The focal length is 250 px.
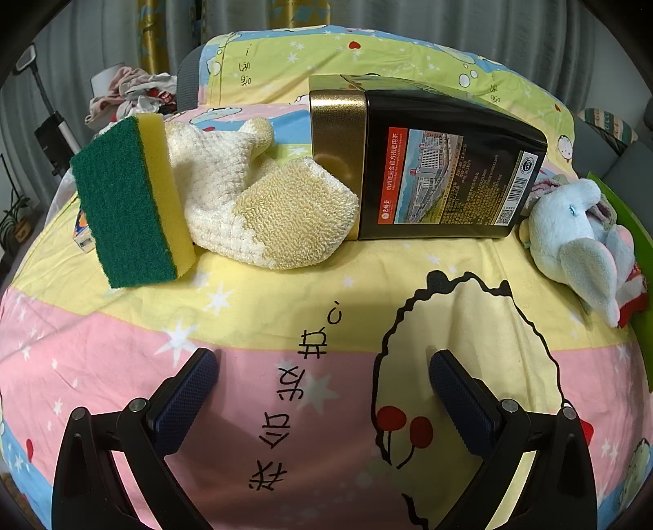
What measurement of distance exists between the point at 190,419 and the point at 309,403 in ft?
0.16

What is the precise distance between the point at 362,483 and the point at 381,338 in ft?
0.22

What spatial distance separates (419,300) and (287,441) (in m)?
0.10

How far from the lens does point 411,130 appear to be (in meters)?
0.10

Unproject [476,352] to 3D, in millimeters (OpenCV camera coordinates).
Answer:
(77, 37, 106)

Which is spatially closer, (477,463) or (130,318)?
(477,463)

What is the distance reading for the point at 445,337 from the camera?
0.369ft

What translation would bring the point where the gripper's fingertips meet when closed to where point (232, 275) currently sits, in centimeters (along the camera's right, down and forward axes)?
(-5.2, -3.7, 0.7)

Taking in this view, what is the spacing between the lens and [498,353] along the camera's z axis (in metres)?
0.10

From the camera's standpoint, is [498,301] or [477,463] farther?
[498,301]

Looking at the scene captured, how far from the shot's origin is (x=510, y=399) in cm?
6.2

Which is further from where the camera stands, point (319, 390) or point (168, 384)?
point (319, 390)

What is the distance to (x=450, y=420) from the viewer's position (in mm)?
85

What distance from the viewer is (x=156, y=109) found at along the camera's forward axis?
1.333 feet

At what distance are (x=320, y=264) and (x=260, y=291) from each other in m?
0.04

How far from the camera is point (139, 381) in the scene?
0.09 m

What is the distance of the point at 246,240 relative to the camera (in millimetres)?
122

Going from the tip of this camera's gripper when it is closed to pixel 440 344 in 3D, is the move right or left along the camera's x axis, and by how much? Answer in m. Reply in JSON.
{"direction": "right", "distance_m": 0.057}

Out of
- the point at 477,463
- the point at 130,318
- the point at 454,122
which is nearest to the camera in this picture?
the point at 477,463

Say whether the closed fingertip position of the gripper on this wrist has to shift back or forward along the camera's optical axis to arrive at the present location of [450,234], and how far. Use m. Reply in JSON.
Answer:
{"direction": "forward", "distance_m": 0.020}

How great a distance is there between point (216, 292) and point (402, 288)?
0.335 feet

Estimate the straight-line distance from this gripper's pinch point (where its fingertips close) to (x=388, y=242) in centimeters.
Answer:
7.4

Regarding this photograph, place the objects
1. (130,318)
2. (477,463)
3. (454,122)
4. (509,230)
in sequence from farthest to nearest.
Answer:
(509,230) > (130,318) > (454,122) > (477,463)

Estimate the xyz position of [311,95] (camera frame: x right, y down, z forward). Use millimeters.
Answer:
(-6, -81, 89)

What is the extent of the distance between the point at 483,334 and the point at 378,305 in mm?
61

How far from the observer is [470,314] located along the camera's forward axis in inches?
4.72

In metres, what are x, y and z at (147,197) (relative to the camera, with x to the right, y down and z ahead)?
(-0.083, -0.038, 0.093)
